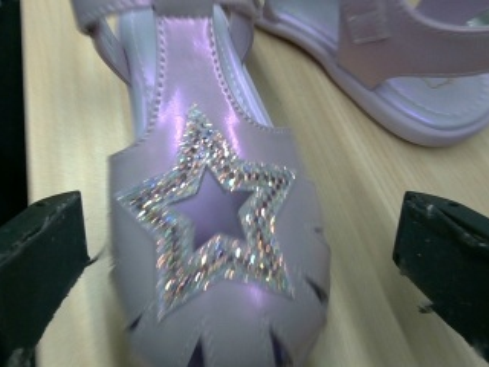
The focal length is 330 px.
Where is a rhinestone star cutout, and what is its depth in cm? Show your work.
Pixel: (229, 259)
Edge pixels: (191, 108), (221, 279)
Apparent size = sqrt((221 - 191)**2 + (279 - 108)**2) = 174 px
Physical size ~ 4.6 cm
Distance from the camera = focal length * physical size / apparent size = 330 * 4.6 / 174 = 8.7 cm
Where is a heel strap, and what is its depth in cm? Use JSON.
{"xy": [398, 42], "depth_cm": 11.2}
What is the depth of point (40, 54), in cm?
17.1
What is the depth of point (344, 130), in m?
0.150
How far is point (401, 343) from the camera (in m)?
0.113
